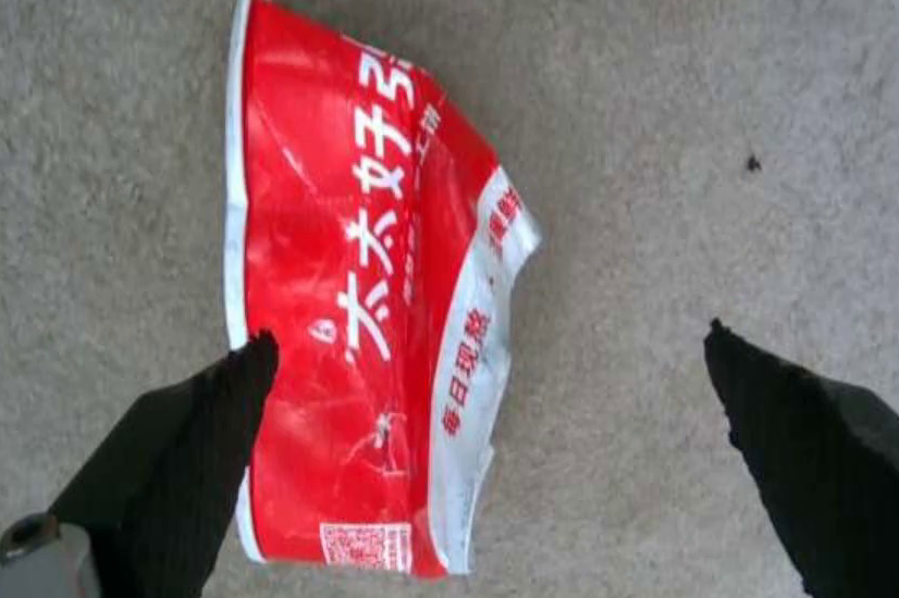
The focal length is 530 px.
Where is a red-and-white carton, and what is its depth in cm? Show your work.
Position in the image: (364, 288)
Edges: (224, 279), (514, 284)
Span in pixels = √((514 − 224)² + (284 − 279)²) = 290 px
Physical span ≈ 9.7 cm
Distance from the camera = focal length × physical span ÷ span in pixels = 530 × 9.7 ÷ 290 = 17.7 cm
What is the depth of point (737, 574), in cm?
31.4
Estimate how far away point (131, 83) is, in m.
0.17
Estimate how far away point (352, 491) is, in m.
0.21
